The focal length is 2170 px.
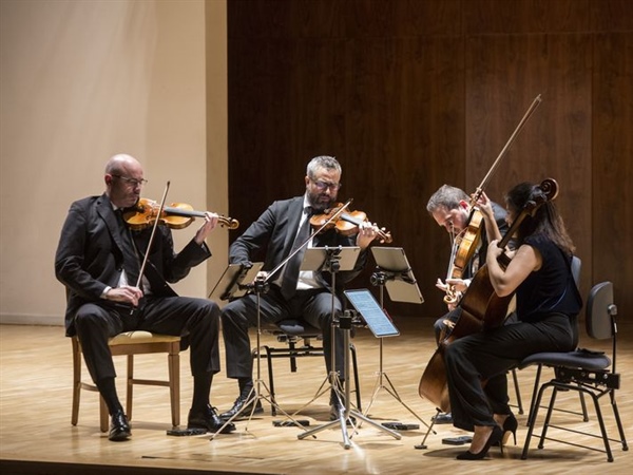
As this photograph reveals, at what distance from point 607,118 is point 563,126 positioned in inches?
13.5

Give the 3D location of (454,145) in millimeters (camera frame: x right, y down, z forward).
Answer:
(1093, -733, 17261)

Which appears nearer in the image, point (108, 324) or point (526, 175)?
point (108, 324)

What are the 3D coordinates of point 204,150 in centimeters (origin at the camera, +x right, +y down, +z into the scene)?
(-80, -62, 1541)

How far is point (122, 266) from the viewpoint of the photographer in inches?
368

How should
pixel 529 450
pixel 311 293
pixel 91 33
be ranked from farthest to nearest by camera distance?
1. pixel 91 33
2. pixel 311 293
3. pixel 529 450

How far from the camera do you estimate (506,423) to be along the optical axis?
8.46 metres

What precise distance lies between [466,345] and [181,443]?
1286 millimetres

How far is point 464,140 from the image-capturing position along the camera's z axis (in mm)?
17193

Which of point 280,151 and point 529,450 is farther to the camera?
point 280,151

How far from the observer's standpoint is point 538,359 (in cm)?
805

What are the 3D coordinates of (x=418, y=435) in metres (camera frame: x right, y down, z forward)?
(0.42, 0.82, 8.96)

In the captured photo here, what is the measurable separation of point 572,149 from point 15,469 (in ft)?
32.5

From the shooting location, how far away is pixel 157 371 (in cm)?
1242

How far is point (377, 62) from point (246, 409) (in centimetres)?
794

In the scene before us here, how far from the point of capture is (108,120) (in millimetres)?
15903

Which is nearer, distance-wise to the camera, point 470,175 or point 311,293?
point 311,293

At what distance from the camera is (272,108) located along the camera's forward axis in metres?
17.9

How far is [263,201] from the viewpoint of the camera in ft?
59.4

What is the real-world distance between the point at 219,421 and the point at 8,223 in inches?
309

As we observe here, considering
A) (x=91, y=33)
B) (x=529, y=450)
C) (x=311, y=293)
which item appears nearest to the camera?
(x=529, y=450)

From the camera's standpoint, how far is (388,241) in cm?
915

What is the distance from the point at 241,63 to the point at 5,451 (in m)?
9.92
